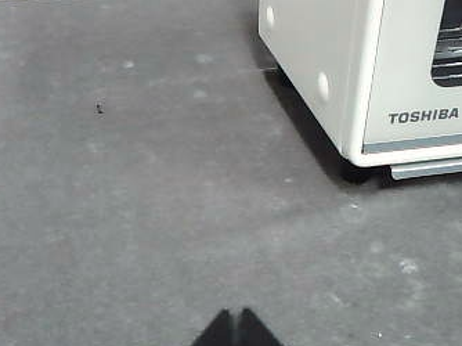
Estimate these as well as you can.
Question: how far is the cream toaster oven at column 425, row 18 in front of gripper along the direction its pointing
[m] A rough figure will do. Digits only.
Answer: 0.21

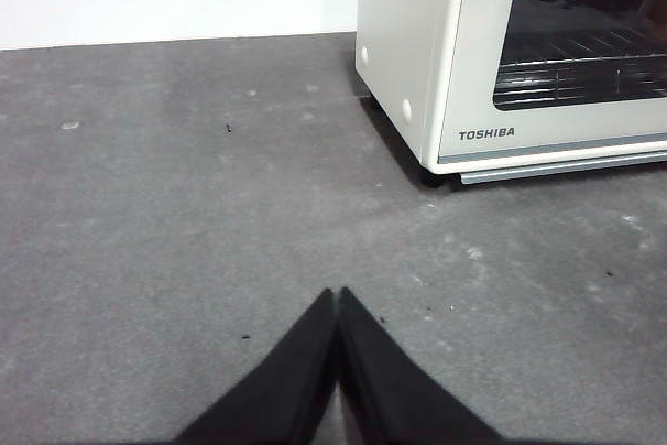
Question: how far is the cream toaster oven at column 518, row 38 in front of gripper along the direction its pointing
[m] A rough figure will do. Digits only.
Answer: 0.22

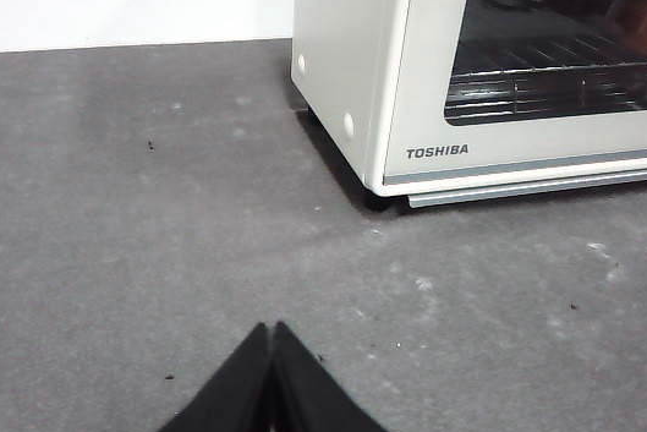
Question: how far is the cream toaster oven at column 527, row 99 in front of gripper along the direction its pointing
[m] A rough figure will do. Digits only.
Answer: 0.24

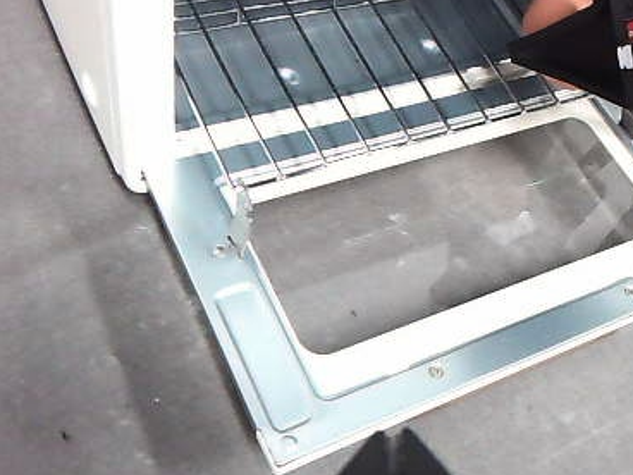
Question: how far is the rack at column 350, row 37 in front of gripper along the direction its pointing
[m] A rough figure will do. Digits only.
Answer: 0.41

